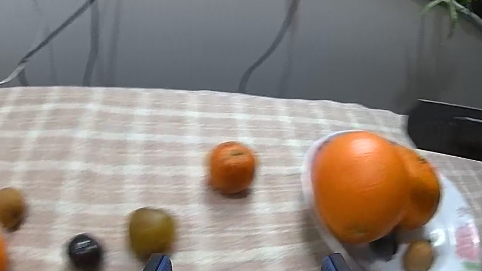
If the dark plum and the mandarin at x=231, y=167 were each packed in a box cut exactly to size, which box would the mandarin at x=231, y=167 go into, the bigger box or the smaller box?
the bigger box
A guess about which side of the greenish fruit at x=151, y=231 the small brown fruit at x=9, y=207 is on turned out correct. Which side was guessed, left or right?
left
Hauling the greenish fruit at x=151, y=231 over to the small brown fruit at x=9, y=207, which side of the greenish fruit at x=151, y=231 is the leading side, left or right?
left
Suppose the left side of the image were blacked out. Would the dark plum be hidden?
yes
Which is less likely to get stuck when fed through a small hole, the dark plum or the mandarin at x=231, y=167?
the dark plum
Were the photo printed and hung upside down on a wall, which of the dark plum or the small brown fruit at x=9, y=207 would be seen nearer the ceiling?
the dark plum
